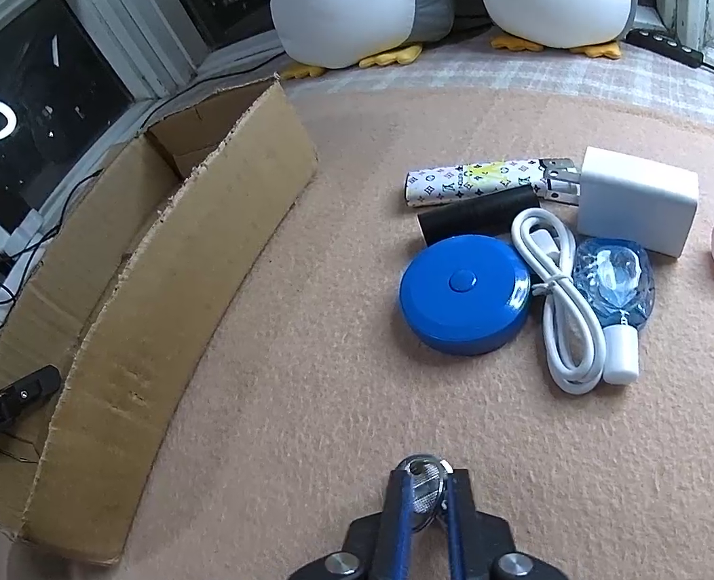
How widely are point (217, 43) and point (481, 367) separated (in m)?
0.707

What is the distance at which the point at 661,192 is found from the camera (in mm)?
120

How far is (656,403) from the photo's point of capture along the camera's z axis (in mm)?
110

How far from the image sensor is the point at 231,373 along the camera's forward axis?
0.613 ft

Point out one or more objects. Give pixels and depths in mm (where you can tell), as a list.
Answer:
- round blue tape measure (464, 296): 147 mm
- tan felt table (663, 547): 82 mm
- coiled white cable (562, 309)

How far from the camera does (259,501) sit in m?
0.145

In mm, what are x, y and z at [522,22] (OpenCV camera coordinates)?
(113, -218, 262)

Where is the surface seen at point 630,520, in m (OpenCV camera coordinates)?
(0.082, 0.067, 0.092)

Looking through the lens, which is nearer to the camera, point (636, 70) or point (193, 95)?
point (636, 70)

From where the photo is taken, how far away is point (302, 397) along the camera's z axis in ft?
0.539

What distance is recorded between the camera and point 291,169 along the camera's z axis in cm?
22.9

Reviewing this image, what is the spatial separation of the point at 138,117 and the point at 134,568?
2.256 feet

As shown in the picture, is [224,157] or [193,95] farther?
[193,95]

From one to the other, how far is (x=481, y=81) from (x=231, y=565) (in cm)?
32.3

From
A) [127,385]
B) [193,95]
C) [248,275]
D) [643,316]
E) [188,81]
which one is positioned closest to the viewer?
[643,316]

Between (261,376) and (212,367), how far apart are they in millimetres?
33

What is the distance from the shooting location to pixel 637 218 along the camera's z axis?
134 millimetres

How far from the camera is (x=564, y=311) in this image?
0.130 metres
